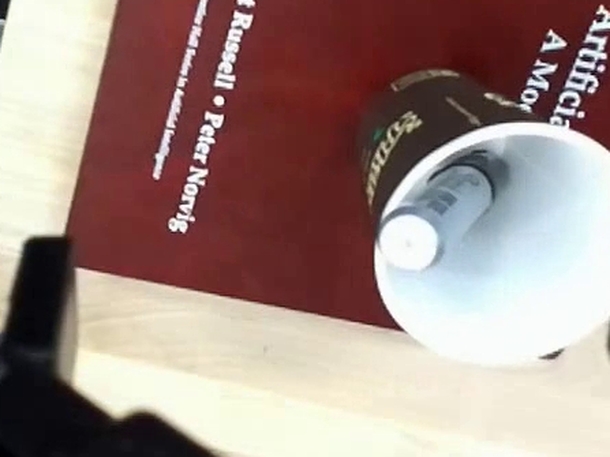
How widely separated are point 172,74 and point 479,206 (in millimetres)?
136

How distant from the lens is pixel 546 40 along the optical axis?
1.407 ft

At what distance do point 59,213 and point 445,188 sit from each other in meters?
0.205

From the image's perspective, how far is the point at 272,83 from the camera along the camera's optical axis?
0.420 metres

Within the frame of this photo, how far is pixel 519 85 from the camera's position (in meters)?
0.436

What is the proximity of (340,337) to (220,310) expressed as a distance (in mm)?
63

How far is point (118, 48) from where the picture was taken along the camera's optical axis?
15.82 inches

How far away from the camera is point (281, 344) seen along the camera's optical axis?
515 mm

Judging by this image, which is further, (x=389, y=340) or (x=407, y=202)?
(x=389, y=340)

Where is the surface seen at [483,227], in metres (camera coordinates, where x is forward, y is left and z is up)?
(0.415, -0.070, 0.001)

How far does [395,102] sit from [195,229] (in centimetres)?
10.6

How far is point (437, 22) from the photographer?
0.418m

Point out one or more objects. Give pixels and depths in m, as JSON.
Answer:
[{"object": "cup", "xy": [557, 265], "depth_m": 0.380}, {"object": "marker", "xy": [436, 217], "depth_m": 0.313}]

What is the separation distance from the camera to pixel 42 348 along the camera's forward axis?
0.402ft

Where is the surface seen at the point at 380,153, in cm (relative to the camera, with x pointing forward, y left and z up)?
(37.9, -2.7, 2.8)

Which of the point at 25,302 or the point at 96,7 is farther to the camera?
the point at 96,7

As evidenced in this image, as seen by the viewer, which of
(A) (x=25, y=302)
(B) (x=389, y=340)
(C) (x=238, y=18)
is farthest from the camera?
(B) (x=389, y=340)

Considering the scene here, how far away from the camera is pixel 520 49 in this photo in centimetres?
42.9
